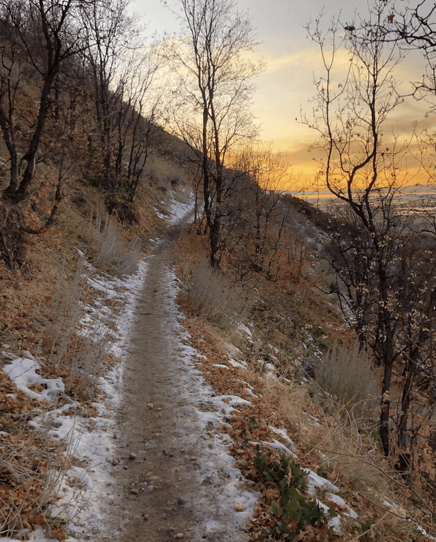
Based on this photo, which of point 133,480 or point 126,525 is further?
point 133,480

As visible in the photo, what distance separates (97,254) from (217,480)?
8606mm

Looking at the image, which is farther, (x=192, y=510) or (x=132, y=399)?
(x=132, y=399)

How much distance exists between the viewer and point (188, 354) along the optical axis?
6.96 metres

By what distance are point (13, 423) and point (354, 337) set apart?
16742mm

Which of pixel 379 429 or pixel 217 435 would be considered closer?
pixel 217 435

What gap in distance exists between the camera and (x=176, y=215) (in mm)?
27453

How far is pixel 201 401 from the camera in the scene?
5.34 m

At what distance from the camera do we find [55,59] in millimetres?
7113

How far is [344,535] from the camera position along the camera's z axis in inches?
122

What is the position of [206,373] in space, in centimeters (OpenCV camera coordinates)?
(-21, 189, 621)

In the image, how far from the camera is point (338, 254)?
2298 cm

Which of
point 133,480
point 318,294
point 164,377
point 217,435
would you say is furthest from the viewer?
point 318,294

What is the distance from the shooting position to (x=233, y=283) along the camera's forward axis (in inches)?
543

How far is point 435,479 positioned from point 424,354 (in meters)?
3.37

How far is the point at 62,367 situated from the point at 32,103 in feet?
43.6

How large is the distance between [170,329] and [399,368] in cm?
1145

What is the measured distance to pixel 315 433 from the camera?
16.8ft

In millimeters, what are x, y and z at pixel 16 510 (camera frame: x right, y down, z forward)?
(-1574, 1870, 2635)

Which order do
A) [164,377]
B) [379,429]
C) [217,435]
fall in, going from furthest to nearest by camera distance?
[379,429]
[164,377]
[217,435]

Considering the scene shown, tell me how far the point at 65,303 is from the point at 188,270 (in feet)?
24.5

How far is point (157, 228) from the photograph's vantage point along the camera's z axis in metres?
20.8

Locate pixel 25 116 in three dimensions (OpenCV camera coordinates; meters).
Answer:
(-7.36, -5.92, 12.89)
